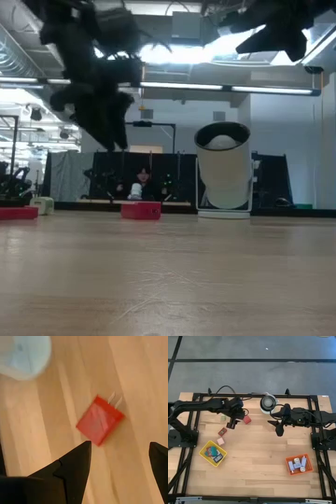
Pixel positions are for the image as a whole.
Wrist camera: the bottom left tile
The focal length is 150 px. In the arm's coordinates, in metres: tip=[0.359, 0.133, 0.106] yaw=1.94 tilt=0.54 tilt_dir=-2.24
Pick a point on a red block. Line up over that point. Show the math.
Red block: pixel (100, 420)
Where the gripper would land: (135, 442)
Error right in the picture ≈ -0.043 m
Error up in the picture ≈ 0.031 m
Picture right, in the arm's axes = (cos(yaw), sin(yaw)) = (cos(1.94), sin(1.94)) = (-0.361, 0.933)
Picture up, in the arm's axes = (-sin(yaw), cos(yaw)) = (-0.933, -0.361)
Move = error right × picture right + error up × picture up = -0.043 × (-0.361, 0.933) + 0.031 × (-0.933, -0.361) = (-0.013, -0.051) m
Target = tip + move = (0.359, 0.133) + (-0.013, -0.051) = (0.346, 0.082) m
Distance to move = √((-0.013)² + (-0.051)²) = 0.053 m
Lined up already (within 0.02 m)? 0.053 ≥ 0.02, so no
